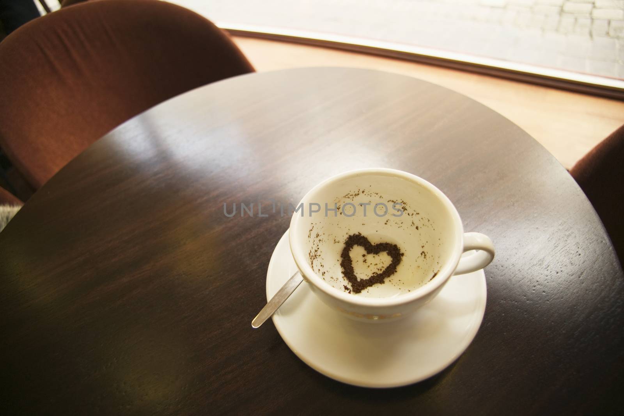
I'd like to know the width of the white coffee cup at pixel column 397, row 226. Use cm. Answer in JSON.
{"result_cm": 10.6}
is the cup handle at pixel column 477, row 255 thinner than 1.5 centimetres across
Answer in JSON.
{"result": false}
I'd like to know the width of the ceramic cup rim at pixel column 379, row 301. Use cm. Answer in JSON.
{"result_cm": 10.2}
Check which of the white coffee cup at pixel column 397, row 226 and the white saucer at pixel column 377, row 340 is farther from the camera. Answer in JSON.
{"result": "white coffee cup"}
real length of the white saucer at pixel column 377, row 340, in cm? Answer in JSON.
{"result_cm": 13.1}
Out of the ceramic cup rim at pixel column 379, row 301 and the spoon handle at pixel column 277, row 300, which one is the farther away? Answer in JSON.
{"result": "spoon handle"}
